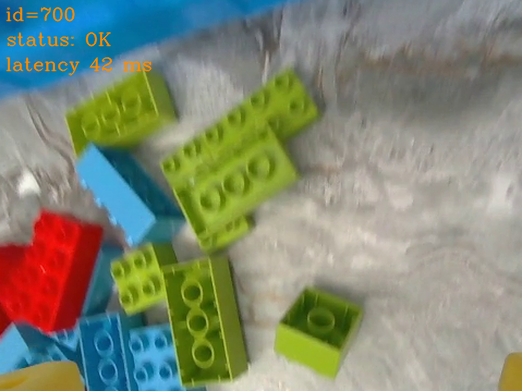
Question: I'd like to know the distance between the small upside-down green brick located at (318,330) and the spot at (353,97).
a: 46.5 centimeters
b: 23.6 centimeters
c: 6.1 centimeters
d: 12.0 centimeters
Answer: d

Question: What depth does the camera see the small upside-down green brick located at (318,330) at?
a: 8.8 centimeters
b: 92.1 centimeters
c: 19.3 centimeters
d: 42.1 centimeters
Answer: c

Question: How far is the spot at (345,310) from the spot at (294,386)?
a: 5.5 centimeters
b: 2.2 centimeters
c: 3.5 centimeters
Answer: a

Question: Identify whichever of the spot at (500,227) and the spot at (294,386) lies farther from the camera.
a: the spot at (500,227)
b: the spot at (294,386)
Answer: b

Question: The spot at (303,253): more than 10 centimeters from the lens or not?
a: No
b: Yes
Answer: b

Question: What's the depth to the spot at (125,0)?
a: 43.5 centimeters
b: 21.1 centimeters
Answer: b

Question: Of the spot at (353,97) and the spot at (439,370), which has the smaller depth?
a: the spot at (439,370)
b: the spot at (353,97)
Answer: a

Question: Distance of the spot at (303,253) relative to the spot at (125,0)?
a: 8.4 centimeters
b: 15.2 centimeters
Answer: b

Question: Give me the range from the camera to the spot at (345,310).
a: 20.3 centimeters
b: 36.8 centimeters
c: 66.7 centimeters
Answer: a

